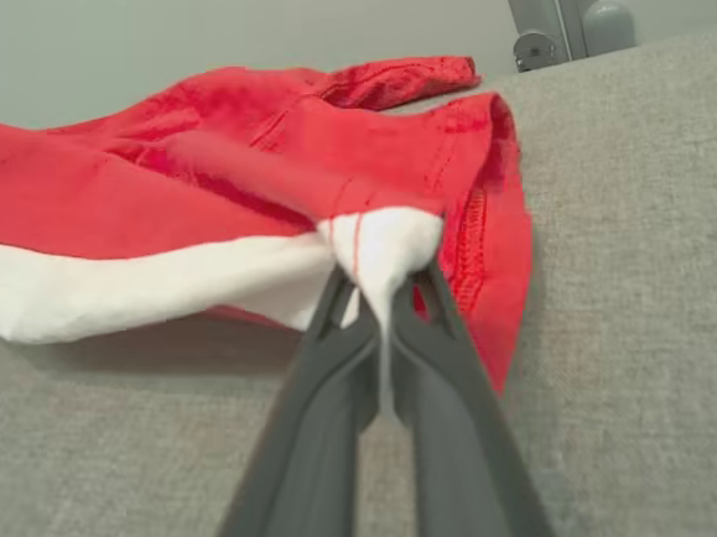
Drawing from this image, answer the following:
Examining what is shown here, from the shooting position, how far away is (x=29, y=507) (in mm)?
164

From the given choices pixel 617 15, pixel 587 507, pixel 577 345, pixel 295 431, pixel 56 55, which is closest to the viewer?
pixel 295 431

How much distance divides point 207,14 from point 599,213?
1.622ft

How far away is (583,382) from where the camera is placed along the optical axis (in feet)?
0.406

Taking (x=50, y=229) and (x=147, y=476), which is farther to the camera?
(x=50, y=229)

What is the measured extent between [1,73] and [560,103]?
69.6cm

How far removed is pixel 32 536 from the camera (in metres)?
0.157

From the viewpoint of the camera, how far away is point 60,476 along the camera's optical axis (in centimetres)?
16.7

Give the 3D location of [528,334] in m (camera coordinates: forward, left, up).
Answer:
(0.137, -0.037, -0.014)

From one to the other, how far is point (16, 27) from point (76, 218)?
0.570 metres

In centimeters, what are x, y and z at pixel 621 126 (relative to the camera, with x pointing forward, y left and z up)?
(17.6, -7.8, 4.2)

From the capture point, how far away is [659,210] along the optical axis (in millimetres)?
147

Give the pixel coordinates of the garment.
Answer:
[166, 191]

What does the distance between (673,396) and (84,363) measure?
0.170m

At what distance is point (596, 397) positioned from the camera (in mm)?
121

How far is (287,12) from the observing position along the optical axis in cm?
52.2

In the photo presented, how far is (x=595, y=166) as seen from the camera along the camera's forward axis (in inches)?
6.62

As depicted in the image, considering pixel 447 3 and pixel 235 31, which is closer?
pixel 447 3
